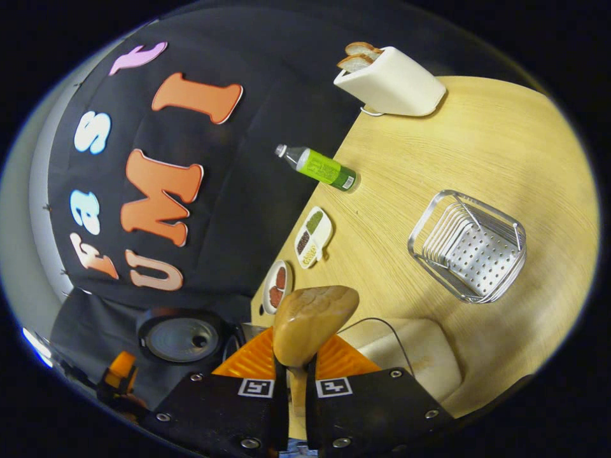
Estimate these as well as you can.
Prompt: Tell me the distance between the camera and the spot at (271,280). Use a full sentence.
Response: The image puts the spot at (271,280) at a depth of 712 mm.

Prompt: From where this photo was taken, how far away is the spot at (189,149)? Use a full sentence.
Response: Relative to the camera, the spot at (189,149) sits at a depth of 522 mm.

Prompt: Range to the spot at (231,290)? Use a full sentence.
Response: The distance between the camera and the spot at (231,290) comes out to 876 mm.

